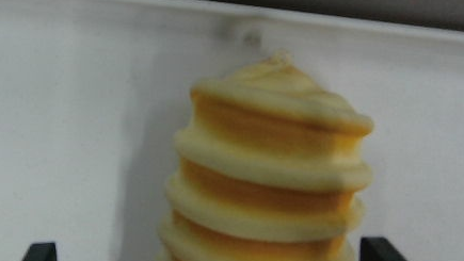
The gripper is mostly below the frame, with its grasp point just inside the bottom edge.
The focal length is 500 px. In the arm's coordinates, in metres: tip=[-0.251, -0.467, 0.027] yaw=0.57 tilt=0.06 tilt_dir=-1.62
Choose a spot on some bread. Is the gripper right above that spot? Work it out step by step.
Bread: at (267, 199)
Where the gripper would land: (205, 250)
Error right in the image ≈ 0.017 m
Error up in the image ≈ 0.023 m
Image right, in the arm's axes = (cos(yaw), sin(yaw)) = (cos(0.57), sin(0.57)) = (0.842, 0.540)
Image up, in the arm's axes = (-sin(yaw), cos(yaw)) = (-0.540, 0.842)
Move = error right × image right + error up × image up = 0.017 × (0.842, 0.540) + 0.023 × (-0.540, 0.842) = (0.002, 0.029) m
Goal = tip + move = (-0.251, -0.467) + (0.002, 0.029) = (-0.249, -0.438) m
Distance to move = √(0.002² + 0.029²) = 0.029 m
Lined up (within 0.02 m)? 0.029 ≥ 0.02, so no
